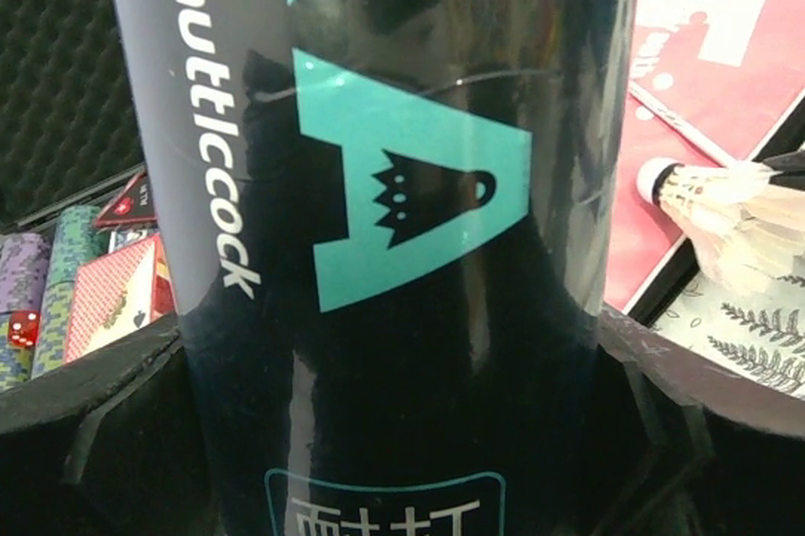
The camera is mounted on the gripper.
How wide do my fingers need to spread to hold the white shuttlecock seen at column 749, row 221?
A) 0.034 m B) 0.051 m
B) 0.051 m
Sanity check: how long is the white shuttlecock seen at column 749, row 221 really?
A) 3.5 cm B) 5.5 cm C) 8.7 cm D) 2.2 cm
C) 8.7 cm
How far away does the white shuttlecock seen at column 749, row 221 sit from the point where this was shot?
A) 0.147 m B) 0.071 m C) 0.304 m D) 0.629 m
C) 0.304 m
